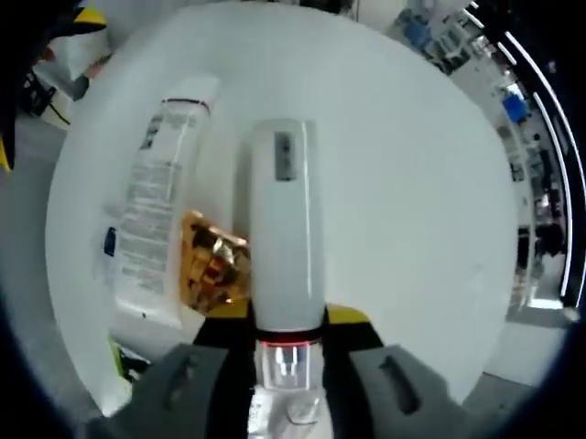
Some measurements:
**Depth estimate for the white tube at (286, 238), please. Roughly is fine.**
about 0.09 m

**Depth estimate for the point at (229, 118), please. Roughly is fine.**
about 0.13 m

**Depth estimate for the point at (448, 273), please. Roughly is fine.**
about 0.17 m

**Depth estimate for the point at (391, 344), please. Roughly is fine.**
about 0.15 m

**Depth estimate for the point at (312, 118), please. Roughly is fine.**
about 0.15 m

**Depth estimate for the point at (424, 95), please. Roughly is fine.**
about 0.20 m

